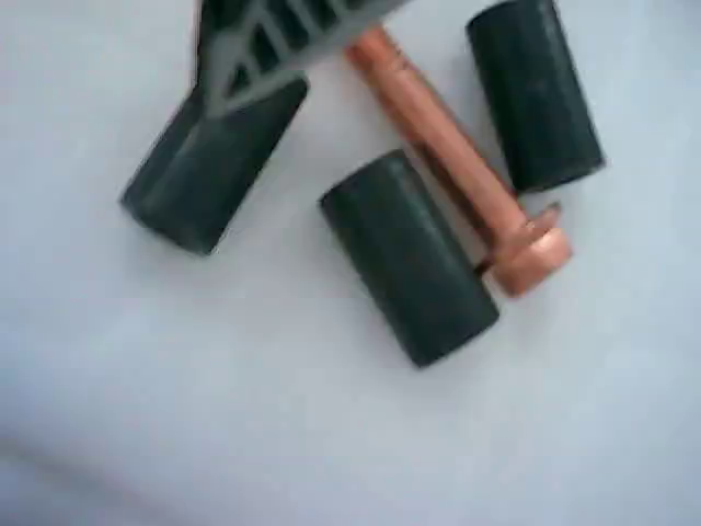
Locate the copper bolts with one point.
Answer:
(460, 166)

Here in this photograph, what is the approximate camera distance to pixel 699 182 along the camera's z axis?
0.632ft
